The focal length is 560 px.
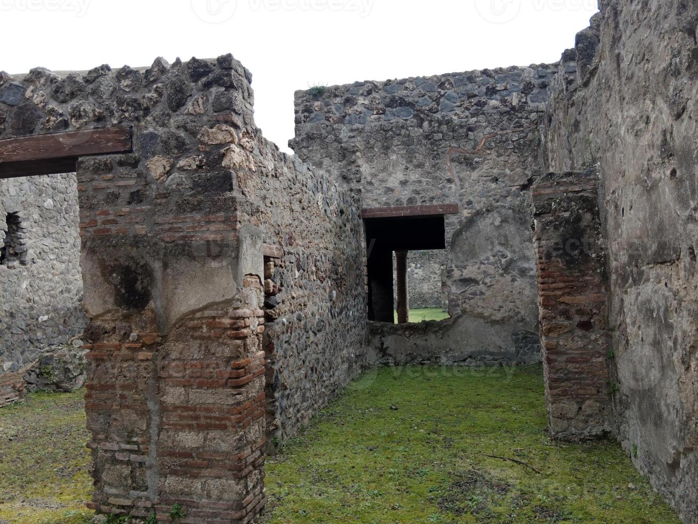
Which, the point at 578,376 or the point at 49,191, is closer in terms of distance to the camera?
the point at 578,376

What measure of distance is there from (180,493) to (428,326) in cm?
597

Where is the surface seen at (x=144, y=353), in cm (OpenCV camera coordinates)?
(-127, 57, 348)

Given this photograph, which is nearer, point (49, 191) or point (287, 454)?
point (287, 454)

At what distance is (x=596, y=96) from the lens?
185 inches

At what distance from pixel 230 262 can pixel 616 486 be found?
3012 mm

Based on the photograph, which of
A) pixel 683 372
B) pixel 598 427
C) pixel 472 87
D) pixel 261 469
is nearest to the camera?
pixel 683 372

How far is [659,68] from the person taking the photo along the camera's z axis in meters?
3.19

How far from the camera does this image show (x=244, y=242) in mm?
3498

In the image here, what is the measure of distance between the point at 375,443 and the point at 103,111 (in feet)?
11.5

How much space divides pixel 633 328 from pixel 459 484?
169 cm

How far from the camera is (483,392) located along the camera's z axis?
7.02m

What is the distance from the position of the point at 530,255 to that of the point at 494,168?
57.7 inches

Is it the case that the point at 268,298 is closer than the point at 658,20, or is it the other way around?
the point at 658,20

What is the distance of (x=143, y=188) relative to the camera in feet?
11.6

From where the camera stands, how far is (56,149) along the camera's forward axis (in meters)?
3.62

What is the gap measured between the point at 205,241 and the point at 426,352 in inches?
240

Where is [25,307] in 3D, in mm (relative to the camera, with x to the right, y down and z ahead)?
(-4949, 699, 8586)

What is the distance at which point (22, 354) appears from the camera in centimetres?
844

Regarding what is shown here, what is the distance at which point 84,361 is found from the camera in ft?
27.7

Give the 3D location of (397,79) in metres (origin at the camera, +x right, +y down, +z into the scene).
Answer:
(0.78, -2.92, 9.02)

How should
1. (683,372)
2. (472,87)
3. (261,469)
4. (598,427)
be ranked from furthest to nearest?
(472,87), (598,427), (261,469), (683,372)

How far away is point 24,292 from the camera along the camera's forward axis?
28.2 ft
